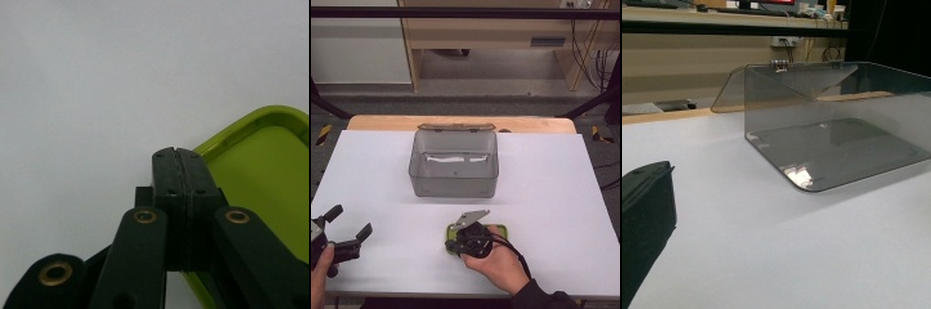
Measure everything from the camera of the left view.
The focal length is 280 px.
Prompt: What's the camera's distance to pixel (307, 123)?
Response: Approx. 4.8 in.

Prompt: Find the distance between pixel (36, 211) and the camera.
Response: Approx. 5.0 in.

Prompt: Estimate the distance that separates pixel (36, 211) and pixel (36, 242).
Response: Approx. 0.5 in.

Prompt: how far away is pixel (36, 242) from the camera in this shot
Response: Approx. 4.7 in.

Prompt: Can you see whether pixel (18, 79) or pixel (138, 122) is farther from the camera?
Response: Pixel (18, 79).

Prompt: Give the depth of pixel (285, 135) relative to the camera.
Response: Approx. 4.8 in.

